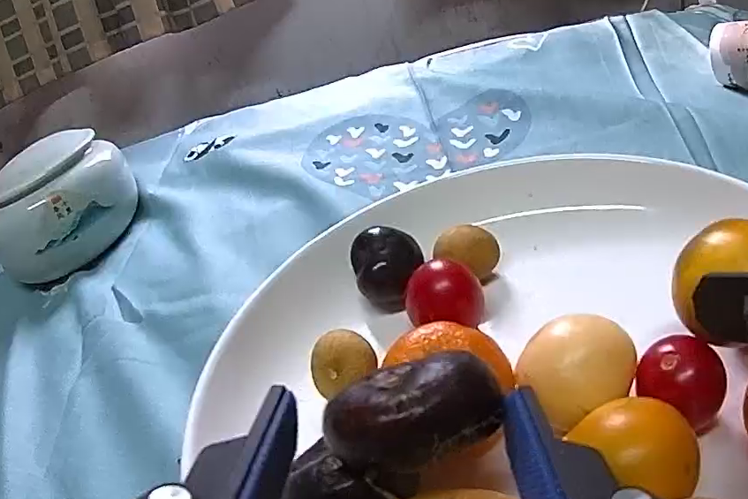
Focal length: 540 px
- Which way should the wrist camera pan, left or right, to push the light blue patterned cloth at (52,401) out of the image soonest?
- right
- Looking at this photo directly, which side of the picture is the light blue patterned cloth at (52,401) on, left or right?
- left
